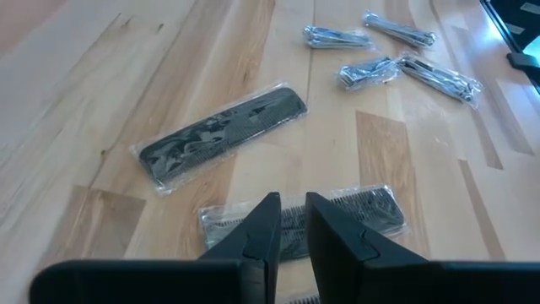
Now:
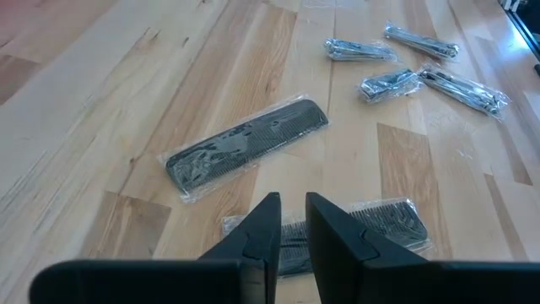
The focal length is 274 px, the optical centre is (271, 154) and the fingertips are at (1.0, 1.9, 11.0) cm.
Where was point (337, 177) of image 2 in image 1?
[315, 165]
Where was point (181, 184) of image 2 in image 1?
[156, 175]
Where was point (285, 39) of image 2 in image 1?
[264, 26]
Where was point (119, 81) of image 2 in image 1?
[88, 70]
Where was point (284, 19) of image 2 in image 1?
[263, 5]
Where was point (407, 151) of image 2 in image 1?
[385, 138]
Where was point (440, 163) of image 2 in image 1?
[416, 149]
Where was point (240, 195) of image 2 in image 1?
[217, 185]
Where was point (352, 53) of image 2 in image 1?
[331, 41]
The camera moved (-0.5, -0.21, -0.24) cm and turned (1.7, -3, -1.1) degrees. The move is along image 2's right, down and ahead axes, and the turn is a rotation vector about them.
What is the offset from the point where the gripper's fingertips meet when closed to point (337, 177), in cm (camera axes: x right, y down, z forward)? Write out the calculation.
Same point in image 1: (315, 165)
Lens distortion: small
Corrected for the turn = (315, 165) rotated by (-1.7, 3, 1.1) degrees = (330, 174)
Parallax in x = 330 - 337 = -7 px, too small to triangulate
Depth ≈ 19.3 cm
Right of the camera = (x - centre x) × depth / focal length = (337 - 271) × 19.3 / 274 = 4.6 cm
Down from the camera = (y - centre y) × depth / focal length = (177 - 154) × 19.3 / 274 = 1.6 cm
From the fingertips = (right, down, depth) - fingertips = (4.6, 1.6, 19.3) - (1.0, 1.9, 11.0) = (3.6, -0.3, 8.3) cm
Would closing now pinch that exact spot? no
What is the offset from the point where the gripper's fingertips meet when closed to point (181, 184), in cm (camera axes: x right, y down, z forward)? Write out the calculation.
Same point in image 1: (156, 175)
Lens distortion: small
Corrected for the turn = (156, 175) rotated by (-1.7, 3, 1.1) degrees = (172, 181)
Parallax in x = 172 - 181 = -9 px, too small to triangulate
Depth ≈ 16.9 cm
Right of the camera = (x - centre x) × depth / focal length = (181 - 271) × 16.9 / 274 = -5.6 cm
Down from the camera = (y - centre y) × depth / focal length = (184 - 154) × 16.9 / 274 = 1.9 cm
From the fingertips = (right, down, depth) - fingertips = (-5.6, 1.9, 16.9) - (1.0, 1.9, 11.0) = (-6.6, 0.0, 5.9) cm
Would closing now pinch that exact spot? no
